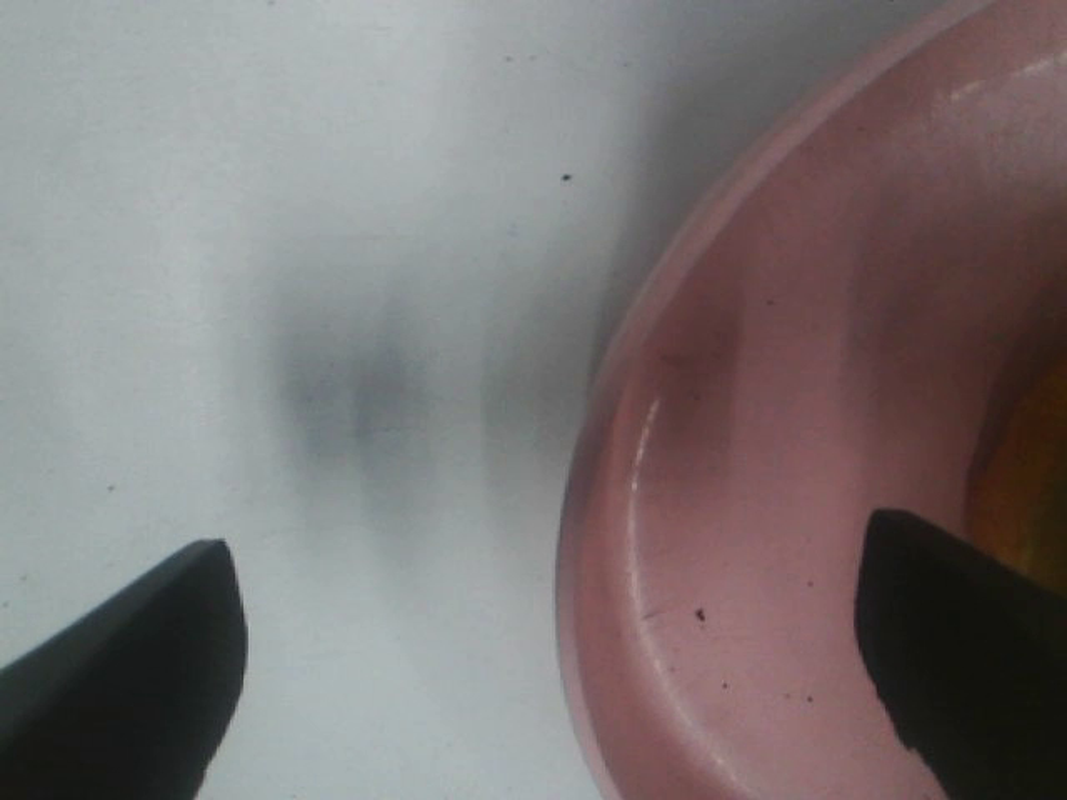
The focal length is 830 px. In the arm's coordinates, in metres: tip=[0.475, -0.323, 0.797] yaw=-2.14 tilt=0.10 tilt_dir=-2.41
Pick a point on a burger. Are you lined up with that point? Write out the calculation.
Burger: pixel (1037, 474)
Where the gripper would land: (511, 462)
Gap right in the image ≈ 0.095 m
Gap up in the image ≈ -0.001 m
Image right, in the arm's axes = (cos(yaw), sin(yaw)) = (cos(-2.14), sin(-2.14)) = (-0.539, -0.842)
Image up, in the arm's axes = (-sin(yaw), cos(yaw)) = (0.842, -0.539)
Move = gap right · image right + gap up · image up = 0.095 · (-0.539, -0.842) + (-0.001) · (0.842, -0.539) = (-0.052, -0.079) m
New position = tip + move = (0.475, -0.323) + (-0.052, -0.079) = (0.423, -0.402) m
Length of the move = √((-0.052)² + (-0.079)²) = 0.095 m
Lined up (within 0.02 m)? 0.095 ≥ 0.02, so no
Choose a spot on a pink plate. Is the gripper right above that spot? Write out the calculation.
Pink plate: pixel (751, 502)
Where the gripper would land: (511, 462)
Gap right in the image ≈ 0.046 m
Gap up in the image ≈ -0.009 m
Image right, in the arm's axes = (cos(yaw), sin(yaw)) = (cos(-2.14), sin(-2.14)) = (-0.539, -0.842)
Image up, in the arm's axes = (-sin(yaw), cos(yaw)) = (0.842, -0.539)
Move = gap right · image right + gap up · image up = 0.046 · (-0.539, -0.842) + (-0.009) · (0.842, -0.539) = (-0.032, -0.034) m
New position = tip + move = (0.475, -0.323) + (-0.032, -0.034) = (0.443, -0.357) m
Length of the move = √((-0.032)² + (-0.034)²) = 0.047 m
Lined up (within 0.02 m)? 0.047 ≥ 0.02, so no
